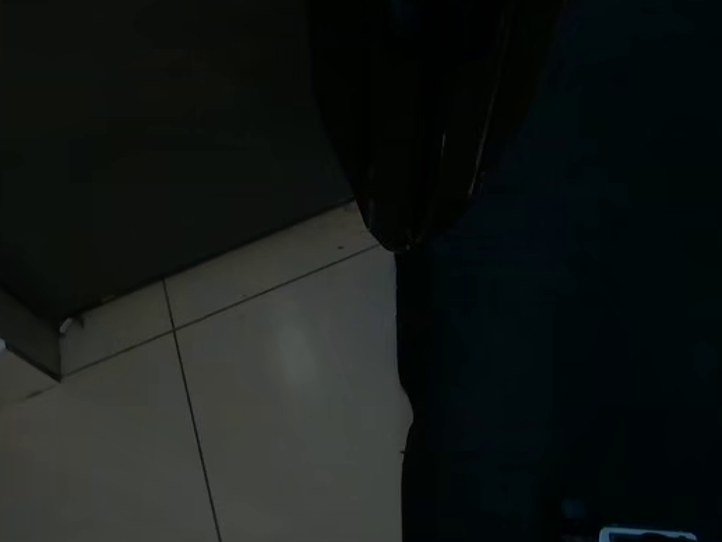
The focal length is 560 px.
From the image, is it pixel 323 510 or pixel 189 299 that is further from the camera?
pixel 189 299

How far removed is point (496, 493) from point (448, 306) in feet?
0.760

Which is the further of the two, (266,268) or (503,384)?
(266,268)

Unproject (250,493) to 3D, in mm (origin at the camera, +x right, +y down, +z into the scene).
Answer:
(-125, 254, 617)

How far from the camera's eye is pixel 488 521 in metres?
0.544

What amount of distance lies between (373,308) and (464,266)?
0.425ft

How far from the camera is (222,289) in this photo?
79.2cm

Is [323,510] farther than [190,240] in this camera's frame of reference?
No

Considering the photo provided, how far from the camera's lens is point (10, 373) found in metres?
0.697

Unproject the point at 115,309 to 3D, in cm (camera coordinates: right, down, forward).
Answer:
(-35.6, 5.6, 80.2)

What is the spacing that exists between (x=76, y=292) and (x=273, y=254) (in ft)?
0.906

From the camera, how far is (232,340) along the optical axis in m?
0.742

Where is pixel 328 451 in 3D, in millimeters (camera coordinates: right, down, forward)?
(-37, 207, 625)

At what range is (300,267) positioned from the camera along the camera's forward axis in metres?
0.791

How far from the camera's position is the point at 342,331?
28.21 inches

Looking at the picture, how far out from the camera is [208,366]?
2.381 feet

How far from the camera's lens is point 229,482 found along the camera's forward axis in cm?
63.0

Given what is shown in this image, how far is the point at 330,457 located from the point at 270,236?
350 millimetres

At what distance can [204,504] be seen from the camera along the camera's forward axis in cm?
62.0

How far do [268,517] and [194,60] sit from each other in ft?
1.615

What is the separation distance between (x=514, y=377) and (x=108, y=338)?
1.812ft
